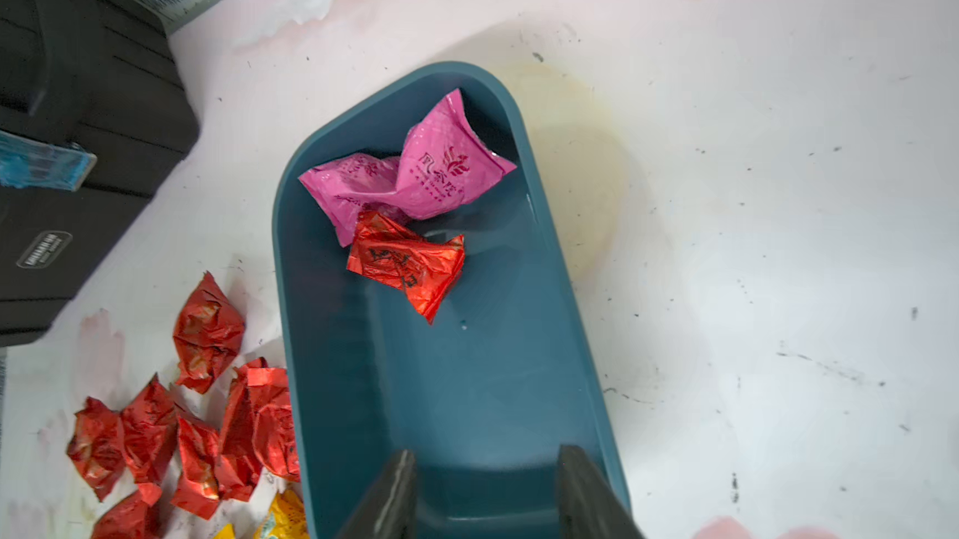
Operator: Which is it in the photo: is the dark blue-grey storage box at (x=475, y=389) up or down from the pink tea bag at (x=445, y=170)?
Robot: down
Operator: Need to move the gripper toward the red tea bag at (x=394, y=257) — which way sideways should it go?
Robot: left
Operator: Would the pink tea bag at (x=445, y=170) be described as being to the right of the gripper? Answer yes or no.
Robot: no
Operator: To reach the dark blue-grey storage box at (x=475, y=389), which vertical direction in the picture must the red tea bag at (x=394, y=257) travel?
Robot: down
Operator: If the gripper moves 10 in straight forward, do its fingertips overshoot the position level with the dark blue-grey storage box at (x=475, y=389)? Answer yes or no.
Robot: yes
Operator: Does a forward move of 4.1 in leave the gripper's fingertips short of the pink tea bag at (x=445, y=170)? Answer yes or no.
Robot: yes
